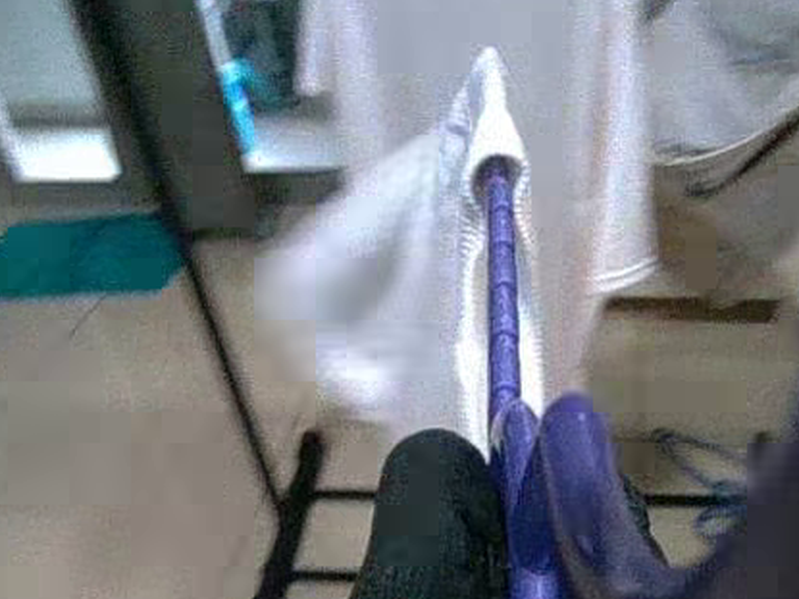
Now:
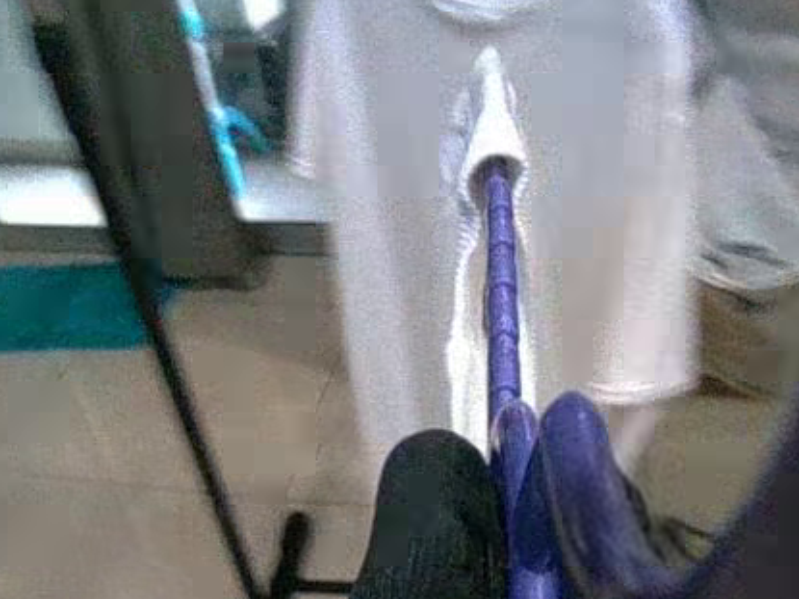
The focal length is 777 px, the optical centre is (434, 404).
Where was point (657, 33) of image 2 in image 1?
out of view
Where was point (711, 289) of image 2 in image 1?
[661, 173]
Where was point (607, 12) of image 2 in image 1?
out of view
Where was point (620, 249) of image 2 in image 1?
[575, 131]
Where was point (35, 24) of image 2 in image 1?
out of view
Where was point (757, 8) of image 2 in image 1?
out of view
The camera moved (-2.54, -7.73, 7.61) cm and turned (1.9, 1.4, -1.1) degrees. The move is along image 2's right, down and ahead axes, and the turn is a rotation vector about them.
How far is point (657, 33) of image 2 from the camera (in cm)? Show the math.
Match in image 1: out of view, so can't triangulate
Depth ≈ 40.2 cm
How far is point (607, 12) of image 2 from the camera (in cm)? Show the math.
Match in image 1: out of view, so can't triangulate
Depth ≈ 41.7 cm
